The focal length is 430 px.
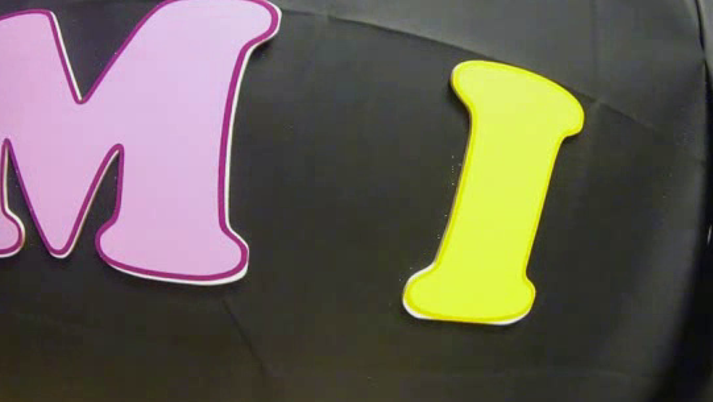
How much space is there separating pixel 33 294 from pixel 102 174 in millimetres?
180

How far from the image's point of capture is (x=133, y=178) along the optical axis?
13.68 inches

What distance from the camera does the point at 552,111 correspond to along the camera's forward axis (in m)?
0.41

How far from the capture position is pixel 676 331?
499 millimetres

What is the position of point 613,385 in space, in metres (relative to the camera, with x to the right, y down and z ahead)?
(0.396, 0.286, 0.482)

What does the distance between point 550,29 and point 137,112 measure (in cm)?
44.9

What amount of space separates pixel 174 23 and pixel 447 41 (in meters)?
0.26

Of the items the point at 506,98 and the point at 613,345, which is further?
the point at 613,345

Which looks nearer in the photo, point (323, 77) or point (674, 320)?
point (323, 77)

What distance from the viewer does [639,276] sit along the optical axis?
0.47 m

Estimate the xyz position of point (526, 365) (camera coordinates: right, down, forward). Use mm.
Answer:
(216, 219, 449)

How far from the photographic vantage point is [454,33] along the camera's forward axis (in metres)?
0.39

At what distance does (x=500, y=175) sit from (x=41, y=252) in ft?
1.58

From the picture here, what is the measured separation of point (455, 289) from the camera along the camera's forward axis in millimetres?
417

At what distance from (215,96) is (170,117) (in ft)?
0.15

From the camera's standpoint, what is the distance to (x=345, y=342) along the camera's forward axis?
409 mm

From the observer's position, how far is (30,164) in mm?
324

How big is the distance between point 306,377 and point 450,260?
209 millimetres

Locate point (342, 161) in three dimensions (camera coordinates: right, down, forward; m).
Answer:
(-0.013, -0.041, 0.382)

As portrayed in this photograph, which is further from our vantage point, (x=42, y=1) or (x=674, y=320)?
(x=674, y=320)

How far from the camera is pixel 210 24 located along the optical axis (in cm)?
34.4
